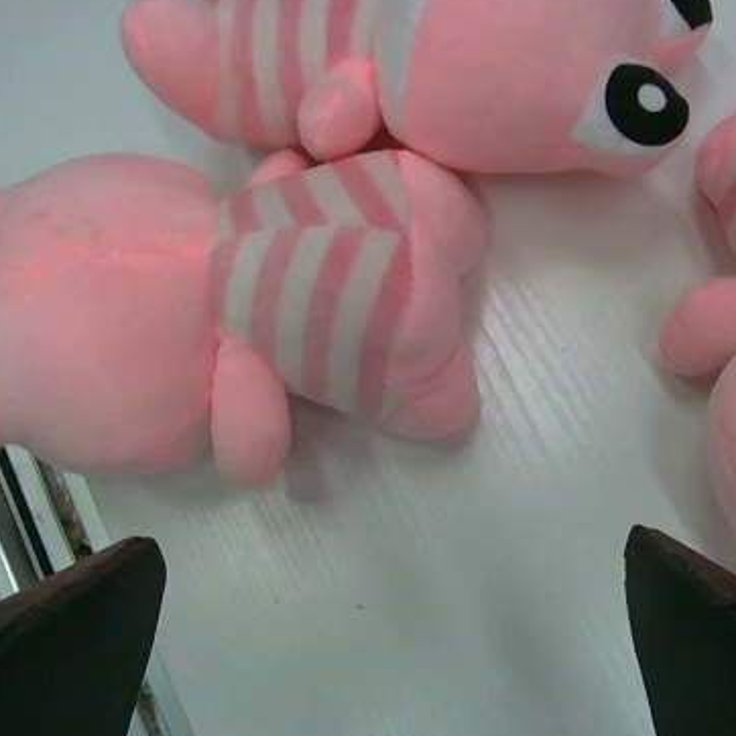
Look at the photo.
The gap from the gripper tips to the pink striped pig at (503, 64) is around 167 millimeters.
